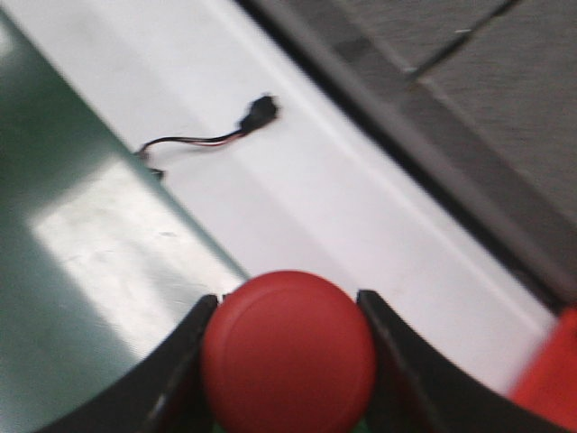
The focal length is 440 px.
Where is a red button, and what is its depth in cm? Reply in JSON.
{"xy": [289, 349], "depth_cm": 8.6}
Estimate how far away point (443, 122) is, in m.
0.314
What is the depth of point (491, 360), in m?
0.339
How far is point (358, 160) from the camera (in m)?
0.377
